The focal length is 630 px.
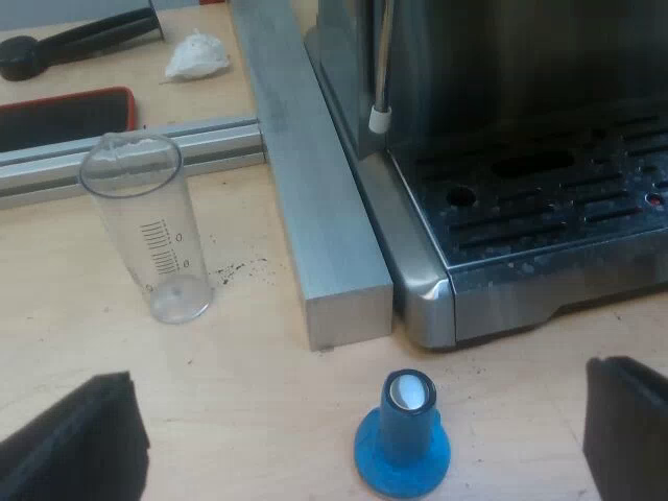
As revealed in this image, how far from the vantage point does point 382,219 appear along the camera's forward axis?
1.261ft

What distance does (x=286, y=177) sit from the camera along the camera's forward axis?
41.2 cm

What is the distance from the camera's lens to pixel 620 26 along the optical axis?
1.314 feet

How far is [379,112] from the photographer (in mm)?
387

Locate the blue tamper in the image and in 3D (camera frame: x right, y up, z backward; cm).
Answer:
(403, 438), at (2.8, -8.1, -29.7)

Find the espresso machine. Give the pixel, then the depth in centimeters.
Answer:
(543, 198), 38.6 centimeters

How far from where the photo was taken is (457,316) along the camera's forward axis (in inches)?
13.97

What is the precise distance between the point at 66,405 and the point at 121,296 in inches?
13.04

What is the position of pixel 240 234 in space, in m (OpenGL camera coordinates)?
(-0.073, 0.023, -0.452)

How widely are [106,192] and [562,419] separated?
277 millimetres

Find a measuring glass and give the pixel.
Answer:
(146, 224)

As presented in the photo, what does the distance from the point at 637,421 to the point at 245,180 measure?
0.418 meters

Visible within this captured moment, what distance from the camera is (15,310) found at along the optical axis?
0.412m

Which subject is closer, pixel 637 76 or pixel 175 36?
pixel 637 76

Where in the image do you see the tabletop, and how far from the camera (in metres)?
[241, 407], 0.361 metres

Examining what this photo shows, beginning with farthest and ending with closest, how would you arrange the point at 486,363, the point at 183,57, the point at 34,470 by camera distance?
the point at 183,57, the point at 486,363, the point at 34,470

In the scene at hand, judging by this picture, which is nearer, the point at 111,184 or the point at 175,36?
the point at 111,184

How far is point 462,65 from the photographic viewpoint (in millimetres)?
390

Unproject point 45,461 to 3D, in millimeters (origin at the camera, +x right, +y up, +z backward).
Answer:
(-40, -26, -86)

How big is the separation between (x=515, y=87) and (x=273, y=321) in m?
0.218

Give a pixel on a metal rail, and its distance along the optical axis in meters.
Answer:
(313,209), 0.392 meters

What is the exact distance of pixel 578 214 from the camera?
0.377 metres
